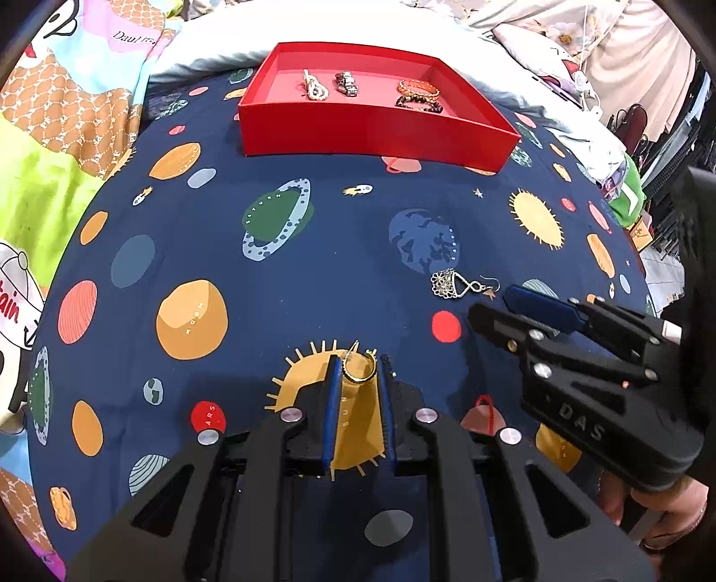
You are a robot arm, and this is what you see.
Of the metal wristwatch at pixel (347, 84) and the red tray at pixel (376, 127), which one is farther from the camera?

the metal wristwatch

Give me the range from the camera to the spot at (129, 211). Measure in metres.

roughly 0.157 metres

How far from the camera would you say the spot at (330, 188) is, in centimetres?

roughly 18.8 centimetres

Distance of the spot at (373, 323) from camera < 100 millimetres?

no

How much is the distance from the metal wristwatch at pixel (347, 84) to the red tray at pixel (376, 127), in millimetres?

roughly 146 millimetres

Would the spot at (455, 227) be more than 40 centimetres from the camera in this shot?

no

